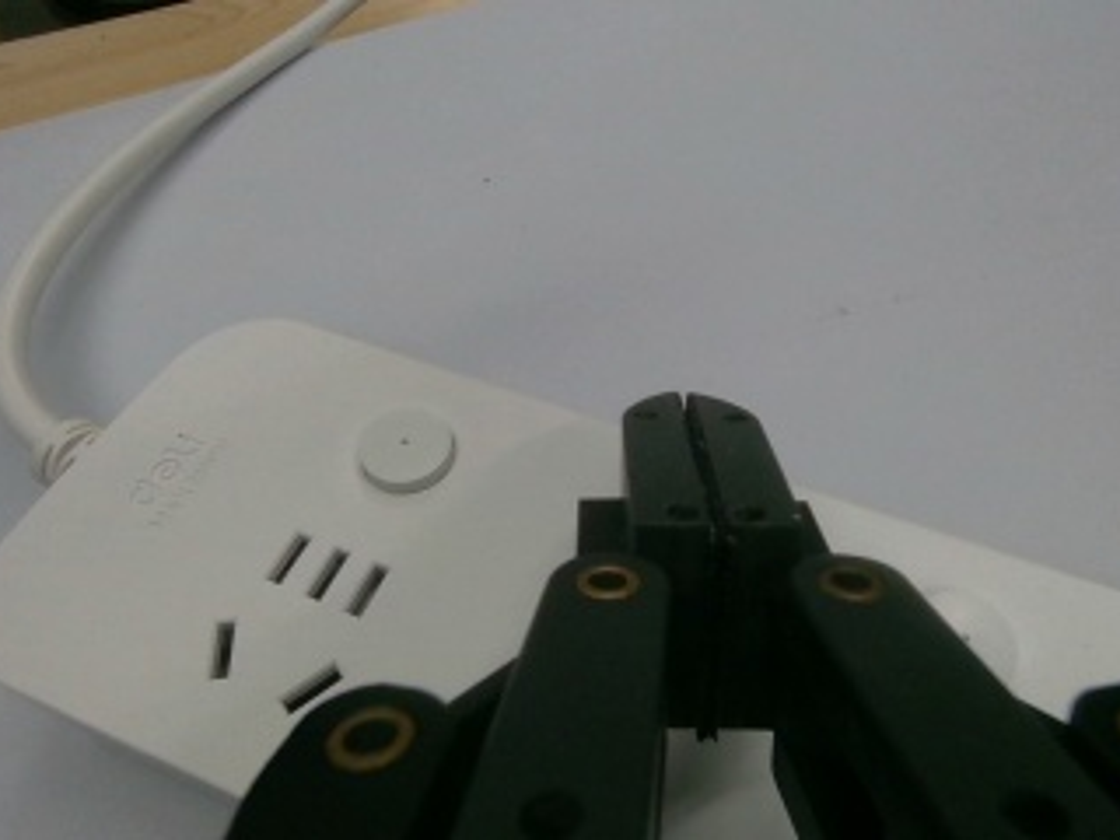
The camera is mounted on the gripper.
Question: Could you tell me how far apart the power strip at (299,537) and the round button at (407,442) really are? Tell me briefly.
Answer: Somewhere around 20 millimeters.

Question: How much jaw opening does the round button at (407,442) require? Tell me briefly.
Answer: About 14 millimeters across.

